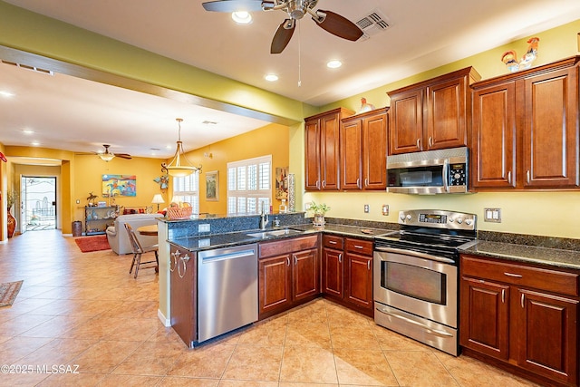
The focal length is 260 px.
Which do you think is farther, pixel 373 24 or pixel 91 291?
pixel 91 291

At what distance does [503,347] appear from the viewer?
2.08 metres

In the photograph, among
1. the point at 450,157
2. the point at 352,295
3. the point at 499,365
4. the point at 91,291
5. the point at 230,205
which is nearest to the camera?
the point at 499,365

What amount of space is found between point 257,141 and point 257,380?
4.72m

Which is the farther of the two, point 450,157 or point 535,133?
point 450,157

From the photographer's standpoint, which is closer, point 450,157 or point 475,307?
point 475,307

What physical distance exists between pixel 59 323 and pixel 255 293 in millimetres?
2225

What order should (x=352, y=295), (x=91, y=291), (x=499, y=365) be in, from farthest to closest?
(x=91, y=291) → (x=352, y=295) → (x=499, y=365)

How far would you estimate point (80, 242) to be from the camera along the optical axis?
25.4 feet

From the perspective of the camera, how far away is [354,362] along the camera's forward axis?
7.38ft

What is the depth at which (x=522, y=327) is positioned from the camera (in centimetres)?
199

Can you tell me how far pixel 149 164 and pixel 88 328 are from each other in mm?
8933

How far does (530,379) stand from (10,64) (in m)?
5.78

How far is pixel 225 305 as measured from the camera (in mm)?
2598

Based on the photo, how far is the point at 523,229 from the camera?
2.48 m

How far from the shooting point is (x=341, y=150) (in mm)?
3717

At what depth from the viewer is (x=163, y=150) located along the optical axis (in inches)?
357

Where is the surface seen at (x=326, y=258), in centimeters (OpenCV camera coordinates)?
(48, 85, 346)

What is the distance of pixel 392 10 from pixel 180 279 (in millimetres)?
3013

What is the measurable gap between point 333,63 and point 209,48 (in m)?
1.33

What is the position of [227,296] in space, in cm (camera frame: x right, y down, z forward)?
(-62, 102, 261)

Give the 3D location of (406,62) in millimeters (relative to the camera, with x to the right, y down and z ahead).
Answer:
(1310, -1468, 2979)

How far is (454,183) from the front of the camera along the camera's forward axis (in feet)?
8.54
